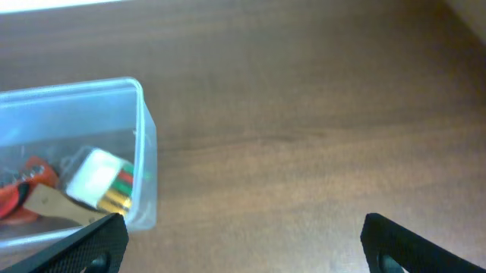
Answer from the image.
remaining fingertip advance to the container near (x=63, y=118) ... 25.7 cm.
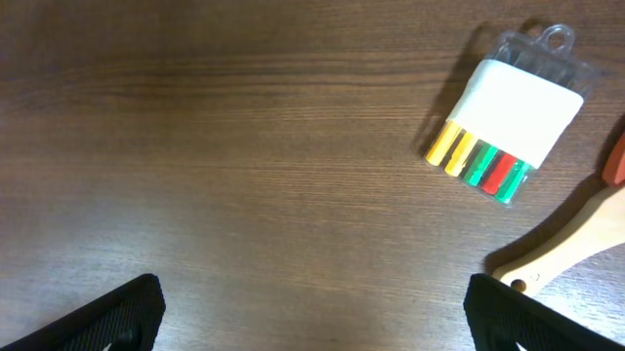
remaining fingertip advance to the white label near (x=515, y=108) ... 15.2 cm.
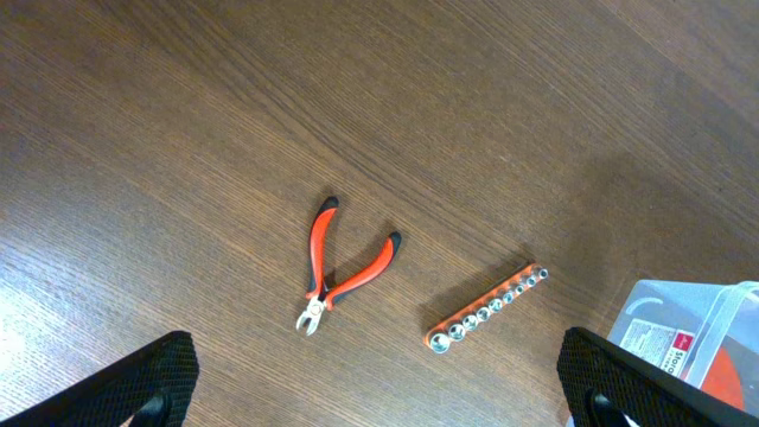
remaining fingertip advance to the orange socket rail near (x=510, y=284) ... 20.4 cm.
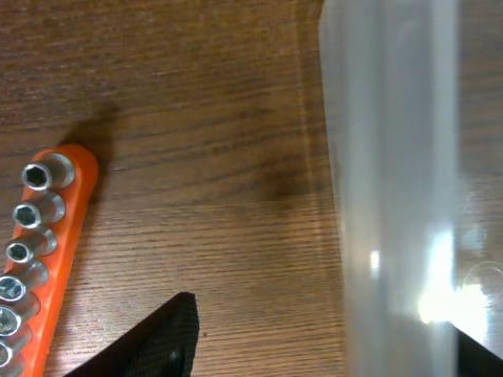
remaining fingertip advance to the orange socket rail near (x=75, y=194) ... 2.7 cm.
